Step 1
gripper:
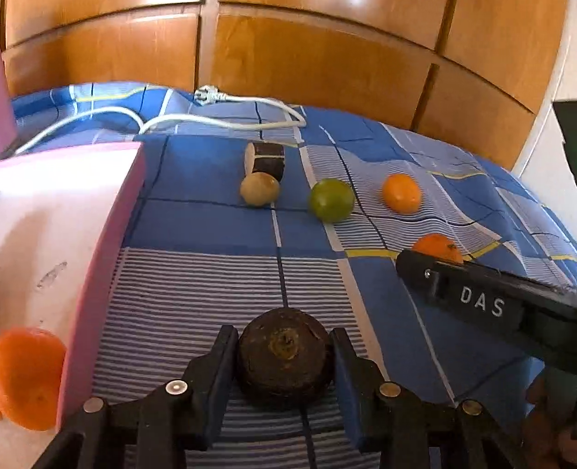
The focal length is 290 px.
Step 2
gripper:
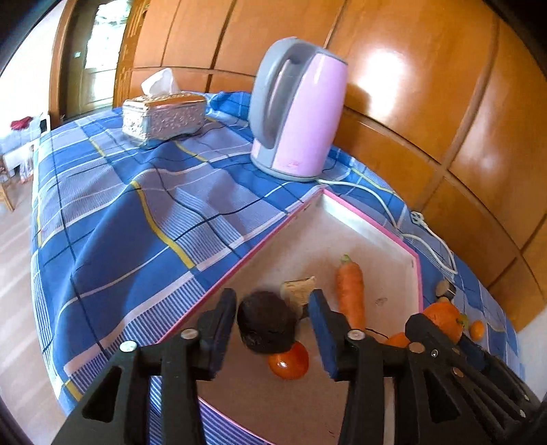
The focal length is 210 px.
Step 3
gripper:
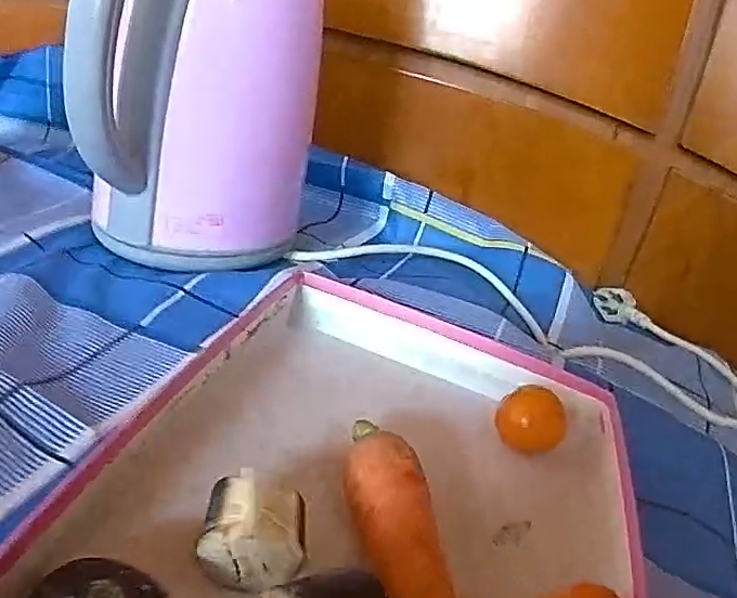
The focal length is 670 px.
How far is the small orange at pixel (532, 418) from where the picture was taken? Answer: Around 0.307m.
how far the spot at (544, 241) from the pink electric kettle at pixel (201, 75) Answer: 0.334m
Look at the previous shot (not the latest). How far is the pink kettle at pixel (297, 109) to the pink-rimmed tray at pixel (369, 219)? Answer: 0.197m or so.
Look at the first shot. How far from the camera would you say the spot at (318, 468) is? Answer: Depth: 0.081m.
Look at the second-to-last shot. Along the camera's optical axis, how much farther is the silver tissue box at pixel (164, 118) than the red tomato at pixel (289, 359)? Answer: by 0.198m
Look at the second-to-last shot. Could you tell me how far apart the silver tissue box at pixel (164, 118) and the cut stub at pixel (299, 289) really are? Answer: They're about 0.389m apart.
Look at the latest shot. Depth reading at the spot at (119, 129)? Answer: The spot at (119, 129) sits about 0.355m away.
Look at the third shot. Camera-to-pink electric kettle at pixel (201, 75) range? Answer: Its depth is about 0.353m.
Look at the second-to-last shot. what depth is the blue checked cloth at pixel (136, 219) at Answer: That's 0.185m.
